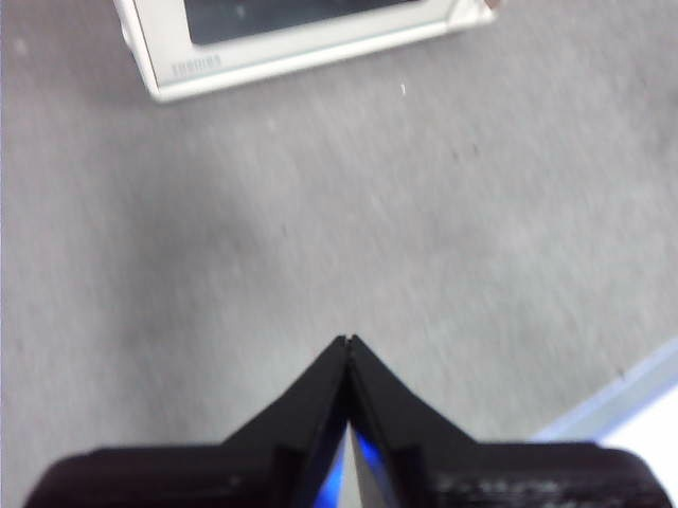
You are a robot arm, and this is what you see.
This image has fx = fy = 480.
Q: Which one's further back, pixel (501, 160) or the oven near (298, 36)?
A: pixel (501, 160)
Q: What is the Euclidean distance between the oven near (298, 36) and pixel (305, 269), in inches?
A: approx. 8.0 inches
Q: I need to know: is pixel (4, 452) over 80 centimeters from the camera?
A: no
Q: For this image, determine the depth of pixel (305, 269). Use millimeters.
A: approx. 421 millimeters
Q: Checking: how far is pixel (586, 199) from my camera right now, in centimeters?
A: approx. 49.8 centimeters
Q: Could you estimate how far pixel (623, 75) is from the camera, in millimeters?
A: approx. 567 millimeters
